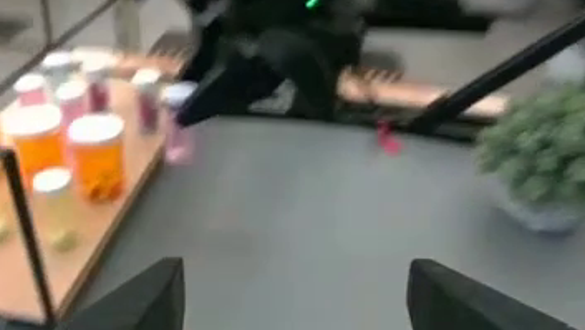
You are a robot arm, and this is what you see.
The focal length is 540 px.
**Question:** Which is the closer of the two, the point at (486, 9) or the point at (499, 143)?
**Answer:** The point at (499, 143).

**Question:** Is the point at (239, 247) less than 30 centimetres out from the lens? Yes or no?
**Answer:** No.

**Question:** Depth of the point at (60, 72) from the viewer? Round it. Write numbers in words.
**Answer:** Fifty-seven centimetres.

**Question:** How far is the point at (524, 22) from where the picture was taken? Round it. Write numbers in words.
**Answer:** One hundred ten centimetres.

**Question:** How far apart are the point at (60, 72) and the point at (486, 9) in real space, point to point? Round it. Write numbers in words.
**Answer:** Eighty-one centimetres.

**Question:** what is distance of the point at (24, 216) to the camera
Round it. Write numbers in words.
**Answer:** Thirty centimetres.

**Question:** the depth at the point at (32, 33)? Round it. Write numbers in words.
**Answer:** Three hundred eleven centimetres.

